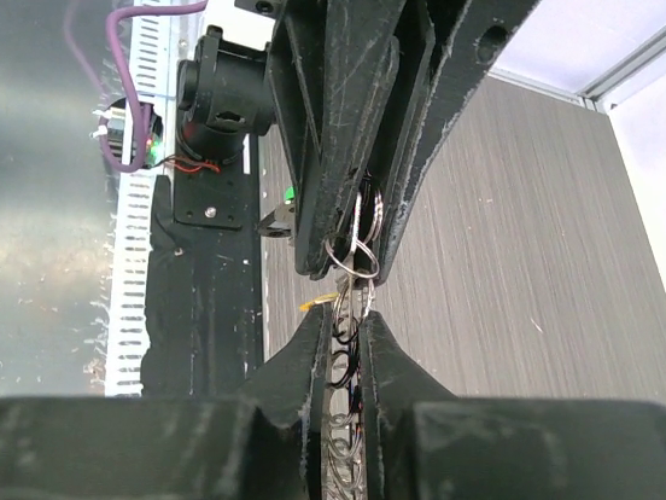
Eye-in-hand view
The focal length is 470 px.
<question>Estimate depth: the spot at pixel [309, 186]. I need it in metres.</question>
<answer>0.149</answer>
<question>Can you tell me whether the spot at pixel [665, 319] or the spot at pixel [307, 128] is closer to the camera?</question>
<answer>spot at pixel [307, 128]</answer>
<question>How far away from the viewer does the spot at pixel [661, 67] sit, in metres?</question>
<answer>0.832</answer>
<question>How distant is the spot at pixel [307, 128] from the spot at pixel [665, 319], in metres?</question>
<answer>0.816</answer>
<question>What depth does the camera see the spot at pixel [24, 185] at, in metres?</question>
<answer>0.426</answer>
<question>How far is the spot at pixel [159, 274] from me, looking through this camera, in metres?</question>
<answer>0.442</answer>
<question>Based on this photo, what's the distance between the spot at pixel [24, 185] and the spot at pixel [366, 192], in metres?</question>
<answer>0.400</answer>
